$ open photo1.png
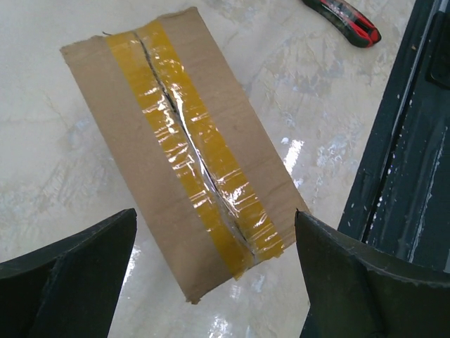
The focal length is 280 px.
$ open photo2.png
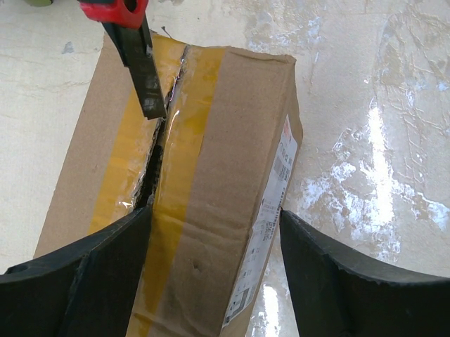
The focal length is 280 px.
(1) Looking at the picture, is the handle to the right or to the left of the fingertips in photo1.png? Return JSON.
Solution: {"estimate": "right"}
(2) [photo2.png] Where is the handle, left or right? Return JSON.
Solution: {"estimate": "left"}
